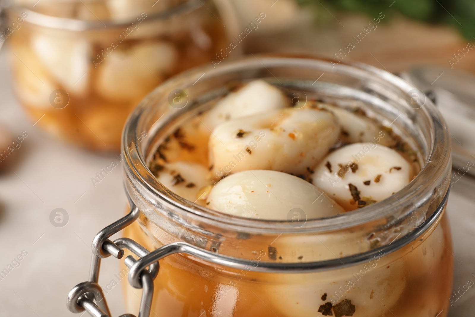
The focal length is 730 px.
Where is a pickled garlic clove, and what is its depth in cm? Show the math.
Position in the image: (270, 197)
Edge pixels: (211, 191), (342, 209)
Span in pixels = √((342 − 211)² + (209 − 191)²) = 132 px
Actual span ≈ 2.7 cm
Depth = focal length × actual span / span in pixels = 730 × 2.7 / 132 = 14.9 cm
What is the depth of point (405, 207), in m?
0.141
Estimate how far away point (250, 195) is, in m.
0.147
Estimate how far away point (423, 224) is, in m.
0.146
